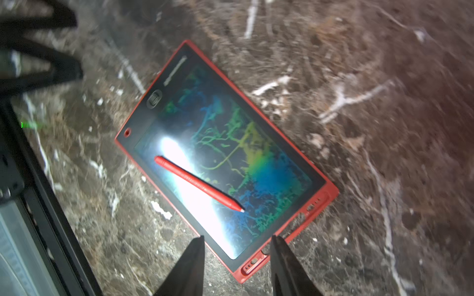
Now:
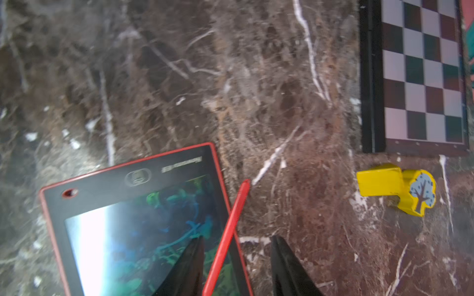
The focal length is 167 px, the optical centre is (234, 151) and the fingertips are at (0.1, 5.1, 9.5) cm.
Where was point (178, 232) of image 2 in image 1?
[199, 120]
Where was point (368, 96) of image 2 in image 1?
out of view
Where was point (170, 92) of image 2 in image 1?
[150, 16]
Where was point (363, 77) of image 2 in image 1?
out of view
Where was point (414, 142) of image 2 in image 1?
out of view
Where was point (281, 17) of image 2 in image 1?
out of view
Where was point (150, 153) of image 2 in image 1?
[159, 69]
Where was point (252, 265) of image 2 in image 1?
[281, 107]
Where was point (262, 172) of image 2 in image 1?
[251, 21]
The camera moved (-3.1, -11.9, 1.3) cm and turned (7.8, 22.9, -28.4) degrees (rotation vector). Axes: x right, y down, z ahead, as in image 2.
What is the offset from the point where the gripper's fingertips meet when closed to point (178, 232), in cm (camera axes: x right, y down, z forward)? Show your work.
Match in image 1: (199, 120)
Lens distortion: small
Corrected for the turn = (199, 120) rotated by (-7.8, -22.9, 28.4) degrees = (141, 107)
Shift in y = 107 − 232 = -125 px
Pixels from centre = 107 − 151 = -44 px
Depth = (focal length × move down − pixels from centre × move ahead) ÷ shift = (167 × (-11.9) − (-44) × 1.3) ÷ (-125) = (-1987.3 − (-57.2)) ÷ (-125) = -1930.1 ÷ (-125) = 15.4 cm
Right of the camera ≈ -5.2 cm
Down from the camera ≈ 7.1 cm
Offset = (right, down, depth) − fingertips = (-5.2, 7.1, 15.4) − (0.1, 5.1, 9.5) = (-5.3, 2.0, 5.9) cm
Is that point where the fingertips would close? no
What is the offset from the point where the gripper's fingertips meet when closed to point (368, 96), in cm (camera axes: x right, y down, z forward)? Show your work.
Match in image 1: out of view, so can't triangulate
Estimated depth ≈ 20.8 cm
Right of the camera ≈ 16.8 cm
Down from the camera ≈ -6.4 cm
Offset = (right, down, depth) − fingertips = (16.8, -6.4, 20.8) − (0.1, 5.1, 9.5) = (16.7, -11.5, 11.3) cm
Is that point where the fingertips would close? no
